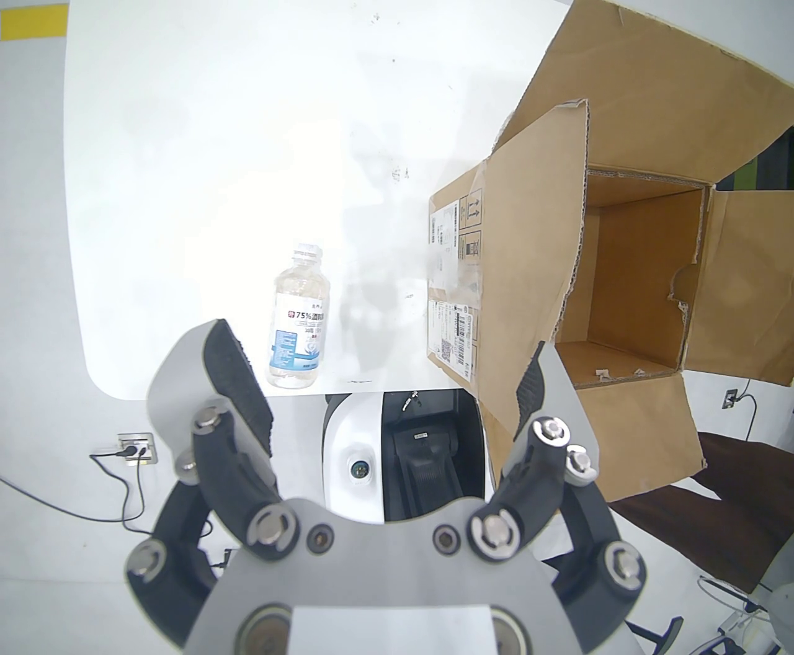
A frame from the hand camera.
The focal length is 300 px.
- Direction check: does moving the blue label @ (298,316) to the open cardboard box @ (628,278) mean going left or right in the image?
- Right.
- Is the blue label @ (298,316) too wide to fit in a gripper that opens to 8.4cm? True or false?
- False.
